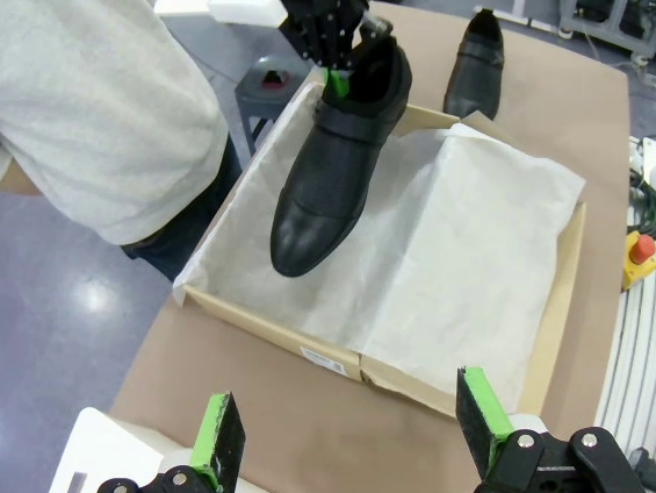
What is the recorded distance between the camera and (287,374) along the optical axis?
1.642 ft

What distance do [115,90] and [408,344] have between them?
0.45 m

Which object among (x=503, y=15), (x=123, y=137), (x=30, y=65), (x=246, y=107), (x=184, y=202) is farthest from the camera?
(x=503, y=15)

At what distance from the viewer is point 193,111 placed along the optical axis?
0.56 meters

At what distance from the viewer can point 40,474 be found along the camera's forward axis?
1.29 meters

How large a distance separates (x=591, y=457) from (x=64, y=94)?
1.728ft

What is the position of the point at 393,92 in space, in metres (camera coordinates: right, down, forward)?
(0.060, -0.145, 0.373)

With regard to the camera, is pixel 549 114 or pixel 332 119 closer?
pixel 332 119

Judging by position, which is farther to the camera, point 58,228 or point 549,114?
point 58,228

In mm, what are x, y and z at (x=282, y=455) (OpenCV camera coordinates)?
(-56, 247, 456)

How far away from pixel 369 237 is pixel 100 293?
1.53 m

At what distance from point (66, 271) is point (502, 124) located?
6.153 feet

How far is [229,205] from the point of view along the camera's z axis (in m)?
0.48

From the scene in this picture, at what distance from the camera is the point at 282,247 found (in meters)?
0.40

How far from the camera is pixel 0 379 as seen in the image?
1502 millimetres

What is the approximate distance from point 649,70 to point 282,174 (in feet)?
8.38

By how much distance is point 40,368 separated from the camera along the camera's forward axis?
1506 mm

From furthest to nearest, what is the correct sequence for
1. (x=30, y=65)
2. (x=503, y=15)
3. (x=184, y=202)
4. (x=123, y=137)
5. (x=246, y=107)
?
(x=503, y=15) > (x=246, y=107) > (x=184, y=202) > (x=123, y=137) > (x=30, y=65)

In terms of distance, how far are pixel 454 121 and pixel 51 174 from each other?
521 millimetres

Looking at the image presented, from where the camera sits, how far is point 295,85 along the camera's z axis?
4.687 feet

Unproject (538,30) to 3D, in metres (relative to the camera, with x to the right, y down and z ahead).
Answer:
(1.241, -1.321, 2.082)

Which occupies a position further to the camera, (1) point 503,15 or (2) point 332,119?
(1) point 503,15

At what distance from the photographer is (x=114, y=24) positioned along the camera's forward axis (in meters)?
0.41
